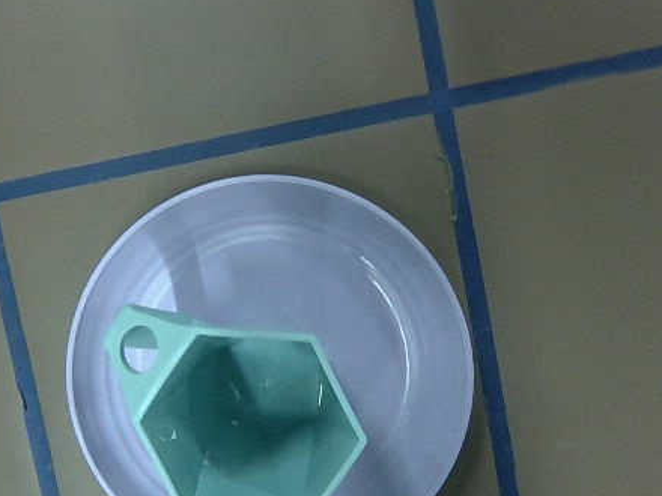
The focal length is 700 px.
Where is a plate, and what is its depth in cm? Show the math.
Location: (245, 251)
Edge pixels: (66, 375), (473, 375)
Span in the image = 473 - 66 = 407 px
Real span ≈ 20.4 cm
Depth = focal length * real span / span in the image = 700 * 20.4 / 407 = 35.1 cm
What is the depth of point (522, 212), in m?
0.355
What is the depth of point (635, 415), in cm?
36.4
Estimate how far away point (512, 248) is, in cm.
35.7
